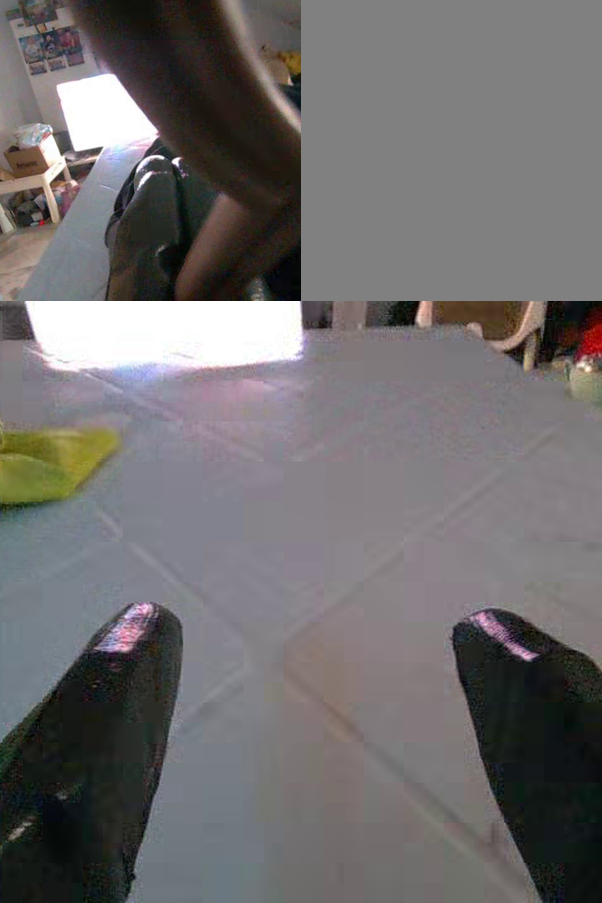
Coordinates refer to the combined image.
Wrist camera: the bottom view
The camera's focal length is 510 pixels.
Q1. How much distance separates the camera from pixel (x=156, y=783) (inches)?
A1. roughly 3.2 in

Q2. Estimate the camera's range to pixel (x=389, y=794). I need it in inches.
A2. roughly 5.6 in

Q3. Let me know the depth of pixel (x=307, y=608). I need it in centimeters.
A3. roughly 21.3 cm

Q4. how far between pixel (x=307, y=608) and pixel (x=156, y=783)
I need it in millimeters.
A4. roughly 136 mm

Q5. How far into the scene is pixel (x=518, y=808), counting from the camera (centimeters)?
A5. roughly 8.1 cm

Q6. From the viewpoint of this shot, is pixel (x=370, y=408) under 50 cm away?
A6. yep

